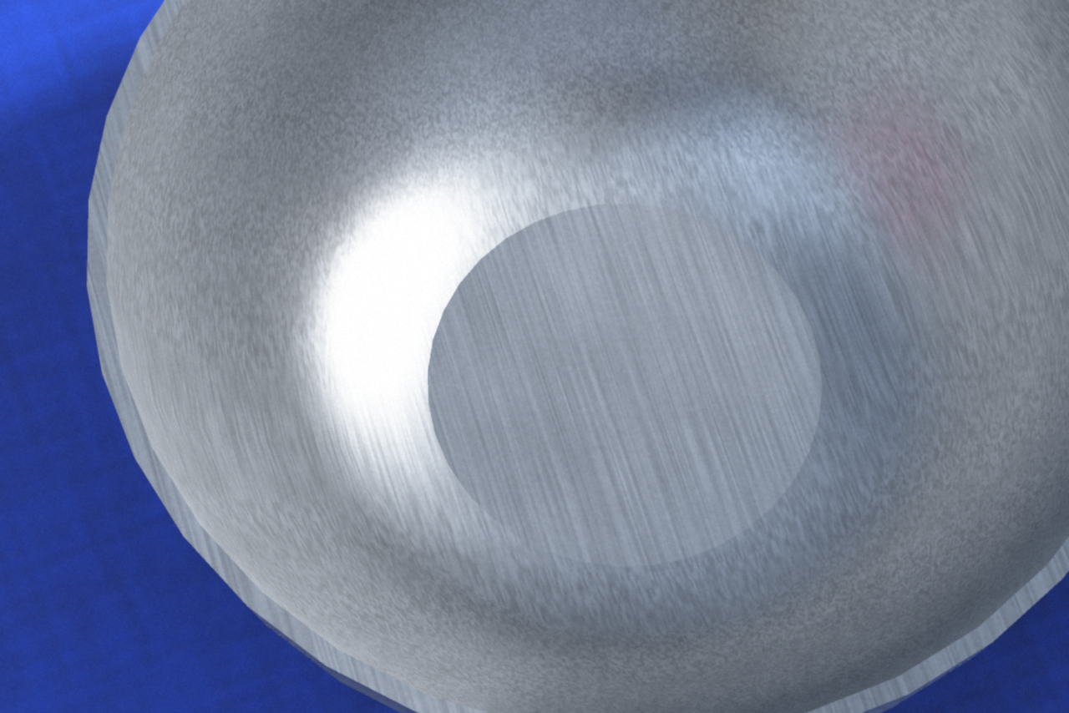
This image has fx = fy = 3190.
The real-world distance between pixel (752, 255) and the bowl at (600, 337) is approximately 3 cm.
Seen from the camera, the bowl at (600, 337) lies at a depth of 55 cm.
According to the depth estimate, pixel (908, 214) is 55 cm from the camera.
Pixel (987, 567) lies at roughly 50 cm from the camera.
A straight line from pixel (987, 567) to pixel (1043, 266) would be 6 cm long.
